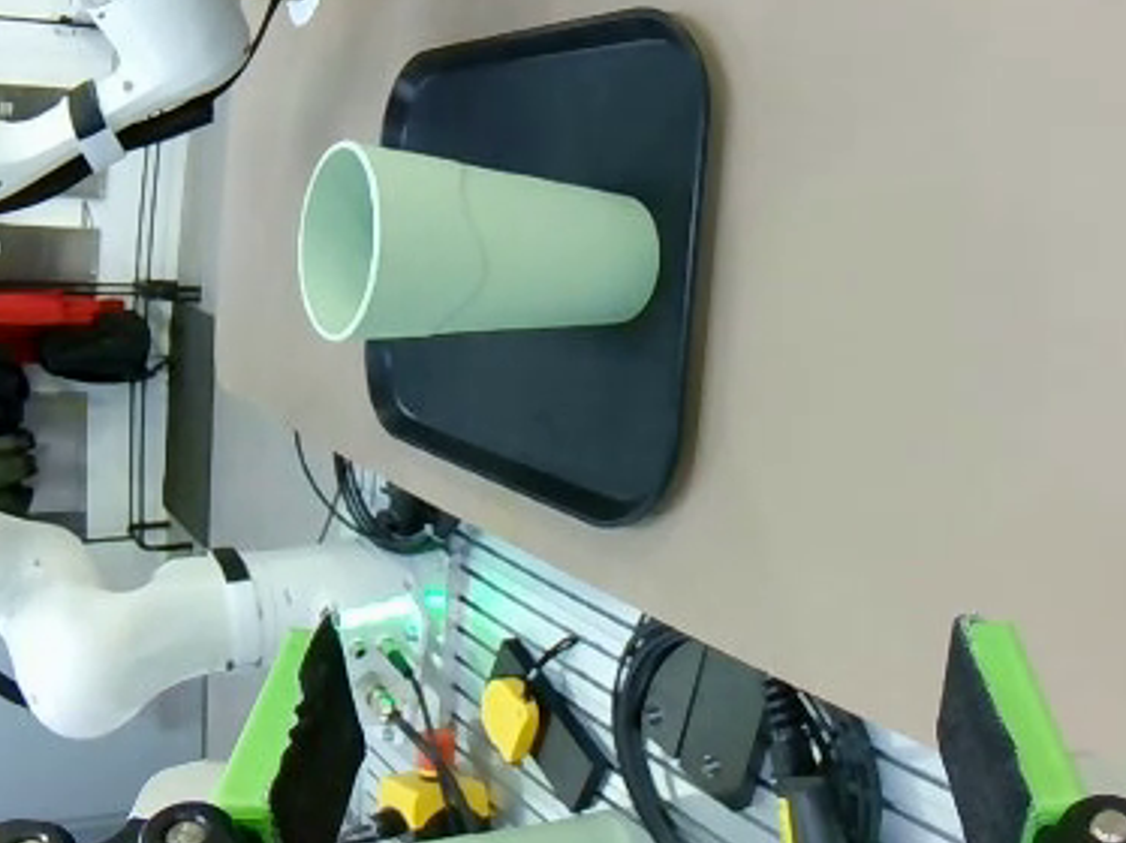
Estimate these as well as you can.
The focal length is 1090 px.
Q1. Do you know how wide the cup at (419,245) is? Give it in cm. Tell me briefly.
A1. Best guess: 7.1 centimetres.

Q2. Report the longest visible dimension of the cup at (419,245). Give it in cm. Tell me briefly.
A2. Around 17.3 centimetres, longest side.

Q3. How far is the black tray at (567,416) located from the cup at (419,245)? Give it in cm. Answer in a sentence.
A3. It comes to 18.4 centimetres.

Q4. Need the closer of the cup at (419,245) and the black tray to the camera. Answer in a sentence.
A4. The nearer one is the cup.

